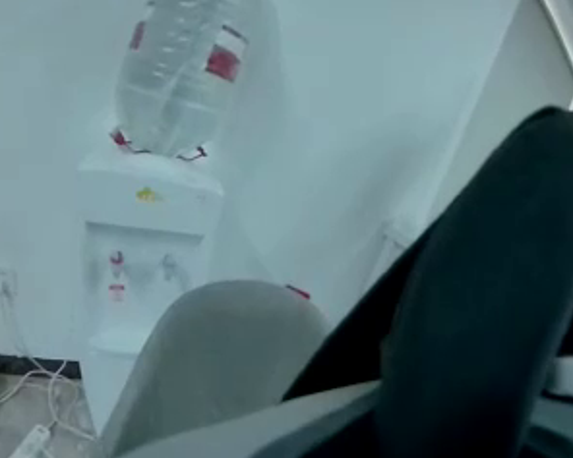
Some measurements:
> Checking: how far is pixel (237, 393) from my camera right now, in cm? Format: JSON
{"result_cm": 44.3}
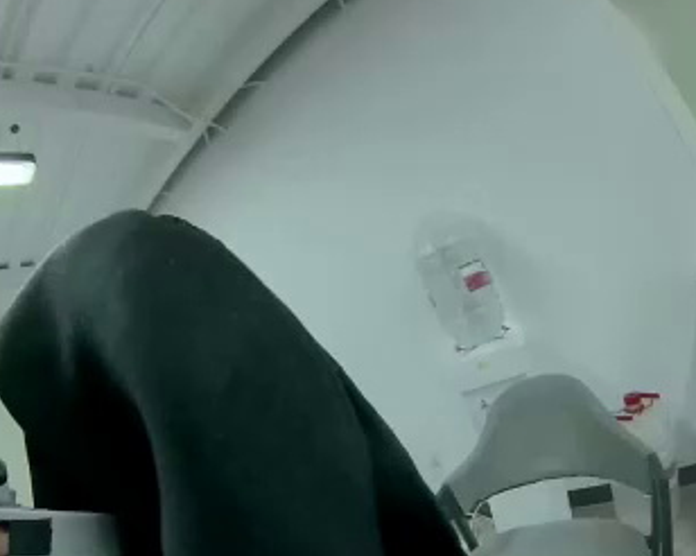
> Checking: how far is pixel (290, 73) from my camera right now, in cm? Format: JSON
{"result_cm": 188.9}
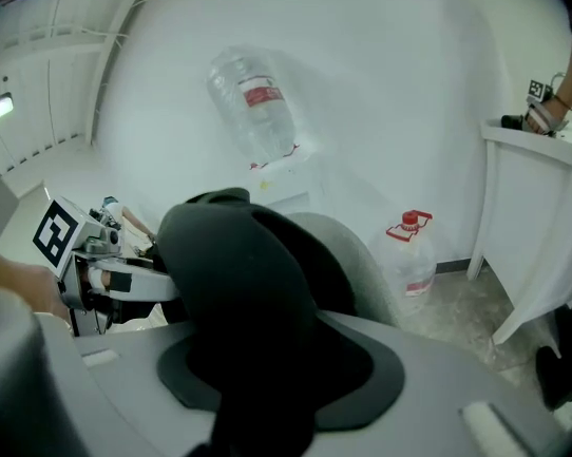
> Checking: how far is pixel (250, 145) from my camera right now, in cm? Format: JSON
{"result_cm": 53.1}
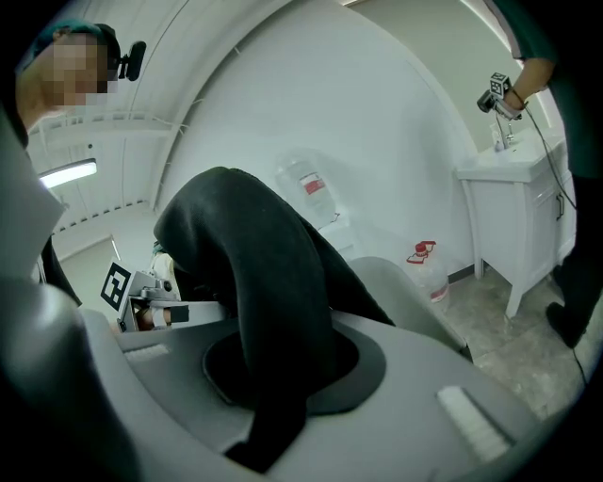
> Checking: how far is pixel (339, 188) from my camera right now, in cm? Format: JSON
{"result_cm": 84.3}
